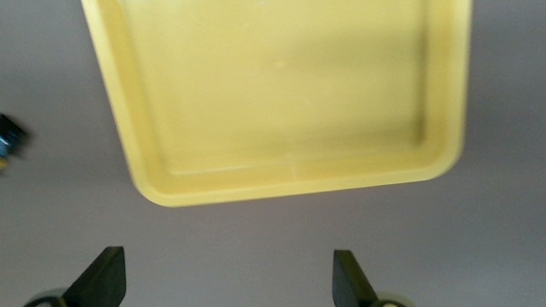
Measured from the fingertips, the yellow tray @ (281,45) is 9.1 inches away.
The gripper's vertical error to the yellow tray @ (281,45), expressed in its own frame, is 4.6 inches up.
